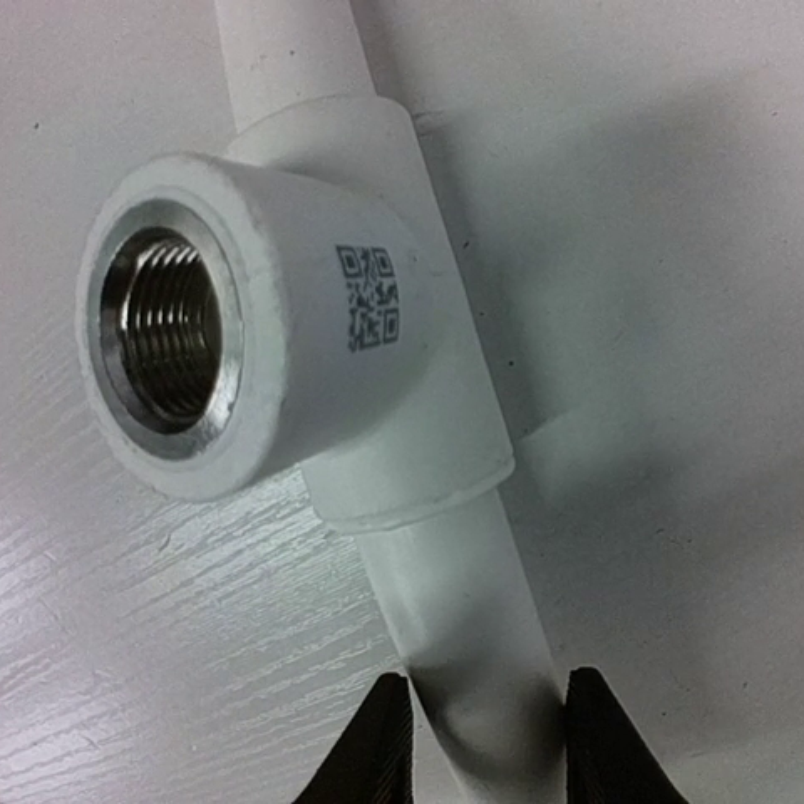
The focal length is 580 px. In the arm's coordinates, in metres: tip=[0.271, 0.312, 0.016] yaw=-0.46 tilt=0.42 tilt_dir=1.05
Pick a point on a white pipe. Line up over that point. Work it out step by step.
White pipe: pixel (446, 573)
Going straight down, the gripper lands at: (501, 691)
Gap right in the picture: about -0.009 m
Gap up in the picture: about 0.027 m
Picture right, in the arm's axes = (cos(yaw), sin(yaw)) = (cos(-0.46), sin(-0.46)) = (0.896, -0.444)
Picture up, in the arm's axes = (-sin(yaw), cos(yaw)) = (0.444, 0.896)
Move = gap right * picture right + gap up * picture up = -0.009 * (0.896, -0.444) + 0.027 * (0.444, 0.896) = (0.004, 0.028) m
Goal = tip + move = (0.271, 0.312) + (0.004, 0.028) = (0.275, 0.340) m
Length of the move = sqrt(0.004^2 + 0.028^2) = 0.028 m
Lined up before moving (within 0.02 m)? 0.028 >= 0.02, so no
